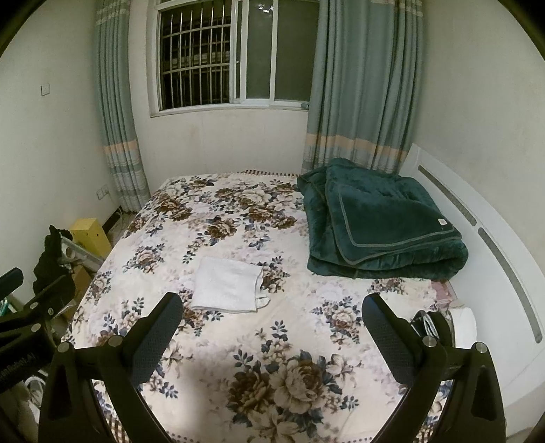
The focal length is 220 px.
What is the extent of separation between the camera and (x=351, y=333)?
78.2 centimetres

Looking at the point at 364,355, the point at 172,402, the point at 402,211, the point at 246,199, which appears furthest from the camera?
the point at 246,199

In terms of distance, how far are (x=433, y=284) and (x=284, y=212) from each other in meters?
1.084

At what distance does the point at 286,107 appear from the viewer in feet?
5.435

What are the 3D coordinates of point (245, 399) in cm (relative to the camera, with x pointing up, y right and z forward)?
(-60.8, -9.5, 55.0)

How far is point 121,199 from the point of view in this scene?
2057mm

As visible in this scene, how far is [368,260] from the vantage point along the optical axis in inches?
38.47

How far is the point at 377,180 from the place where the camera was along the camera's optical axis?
148.5 centimetres

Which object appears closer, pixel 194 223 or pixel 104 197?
pixel 194 223

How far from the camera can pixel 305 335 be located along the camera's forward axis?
30.50 inches

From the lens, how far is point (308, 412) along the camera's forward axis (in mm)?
517

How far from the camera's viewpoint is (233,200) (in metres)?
1.541

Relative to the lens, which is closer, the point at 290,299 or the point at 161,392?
the point at 161,392

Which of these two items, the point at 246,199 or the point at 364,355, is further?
the point at 246,199

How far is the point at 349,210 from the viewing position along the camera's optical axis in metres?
1.034

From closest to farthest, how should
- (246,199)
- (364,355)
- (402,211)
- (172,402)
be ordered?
(172,402) < (364,355) < (402,211) < (246,199)

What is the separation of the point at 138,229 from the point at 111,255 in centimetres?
26.4

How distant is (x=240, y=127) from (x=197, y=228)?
1012mm

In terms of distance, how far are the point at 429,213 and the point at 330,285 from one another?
698 millimetres

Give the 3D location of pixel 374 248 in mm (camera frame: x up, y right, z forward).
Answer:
(-125, 487, 943)

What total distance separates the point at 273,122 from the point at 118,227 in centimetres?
199.0

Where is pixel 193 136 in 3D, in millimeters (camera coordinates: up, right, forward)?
(793, -733, 1803)

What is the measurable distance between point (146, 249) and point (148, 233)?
0.144 metres
